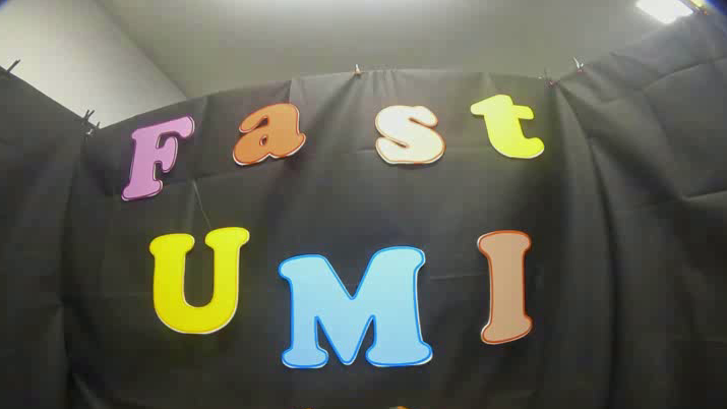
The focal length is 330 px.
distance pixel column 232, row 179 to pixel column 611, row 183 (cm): 93
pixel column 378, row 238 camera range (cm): 68
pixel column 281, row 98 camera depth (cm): 80
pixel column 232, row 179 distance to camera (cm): 72
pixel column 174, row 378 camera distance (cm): 57
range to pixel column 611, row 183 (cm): 66
